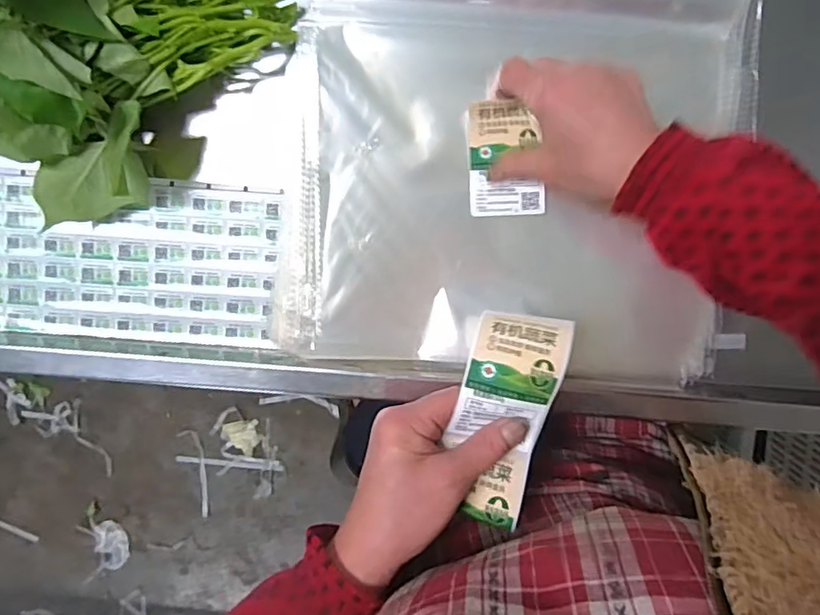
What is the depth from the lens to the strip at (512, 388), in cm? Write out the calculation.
Edge pixels: (532, 316), (472, 518)
True span across the view ≈ 13.1 cm
Span in the image = √((532 − 472)² + (518 − 316)²) = 211 px
Focal length ≈ 530 px
Depth = focal length × true span ÷ span in the image = 530 × 13.1 ÷ 211 = 32.9 cm
